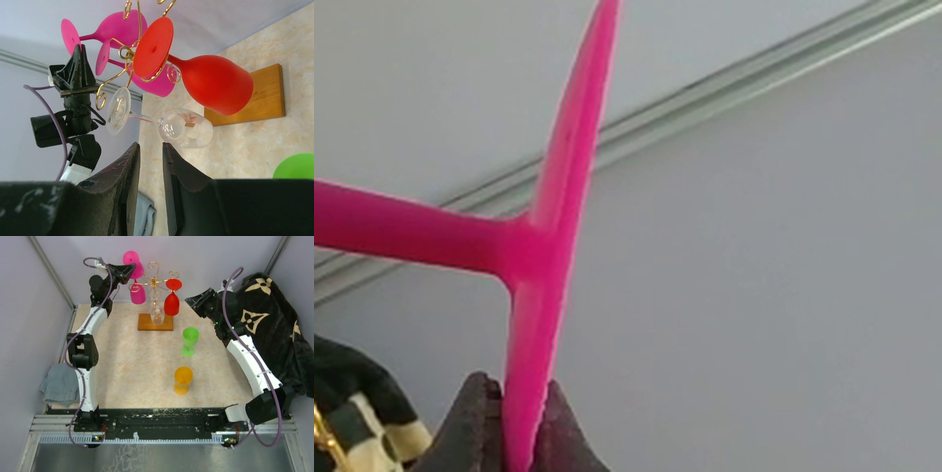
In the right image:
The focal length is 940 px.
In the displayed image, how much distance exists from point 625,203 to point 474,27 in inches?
15.28

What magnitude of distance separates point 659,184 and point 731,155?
7.2 cm

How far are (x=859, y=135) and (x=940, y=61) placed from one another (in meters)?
0.107

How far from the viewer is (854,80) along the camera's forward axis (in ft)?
2.997

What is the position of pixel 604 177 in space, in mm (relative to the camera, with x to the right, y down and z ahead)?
(-24, -54, 876)

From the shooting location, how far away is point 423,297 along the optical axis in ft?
2.774

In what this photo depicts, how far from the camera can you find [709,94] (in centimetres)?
87.4

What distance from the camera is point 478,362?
0.843 m

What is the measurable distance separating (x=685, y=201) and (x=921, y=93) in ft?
0.800

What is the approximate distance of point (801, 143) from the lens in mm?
900

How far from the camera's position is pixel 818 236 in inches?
35.00

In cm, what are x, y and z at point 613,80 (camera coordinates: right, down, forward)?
(-1.3, -11.9, 73.2)

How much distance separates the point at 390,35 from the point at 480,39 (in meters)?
0.077

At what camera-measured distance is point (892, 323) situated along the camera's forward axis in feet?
2.901

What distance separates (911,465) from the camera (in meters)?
0.866

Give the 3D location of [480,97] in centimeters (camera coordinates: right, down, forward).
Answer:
(-9.7, -9.0, 61.3)

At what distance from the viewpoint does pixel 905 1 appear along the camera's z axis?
90.9 centimetres

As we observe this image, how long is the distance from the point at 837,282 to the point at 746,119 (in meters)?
0.172
